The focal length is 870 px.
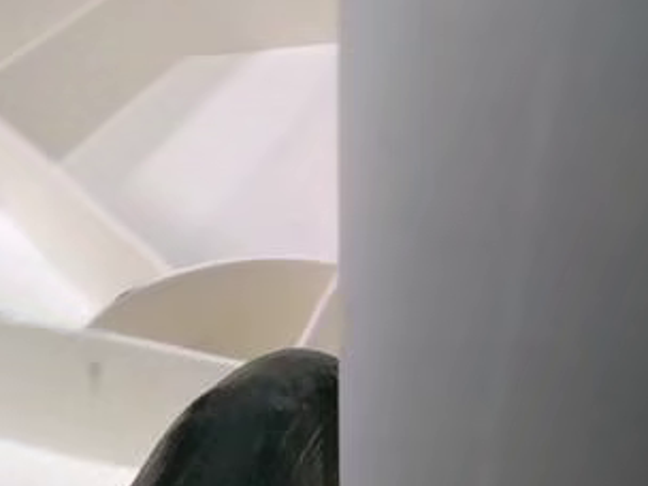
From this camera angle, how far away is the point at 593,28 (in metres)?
0.043

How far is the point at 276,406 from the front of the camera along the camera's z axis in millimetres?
72

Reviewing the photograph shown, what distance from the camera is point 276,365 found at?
0.257 ft

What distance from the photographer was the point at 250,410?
71 mm

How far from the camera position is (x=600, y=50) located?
0.142 ft
